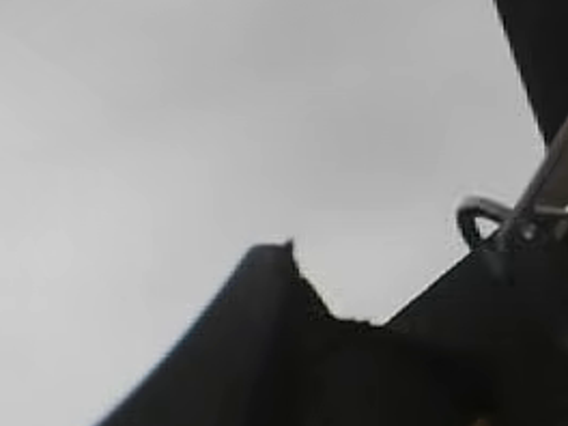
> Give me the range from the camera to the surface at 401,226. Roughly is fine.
The depth of the surface at 401,226 is 35 cm.
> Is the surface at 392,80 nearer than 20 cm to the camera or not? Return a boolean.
false
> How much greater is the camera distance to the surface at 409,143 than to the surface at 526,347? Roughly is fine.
The surface at 409,143 is farther from the camera than the surface at 526,347 by 26 cm.
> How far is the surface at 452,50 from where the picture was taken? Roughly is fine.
The camera sees the surface at 452,50 at a depth of 37 cm.
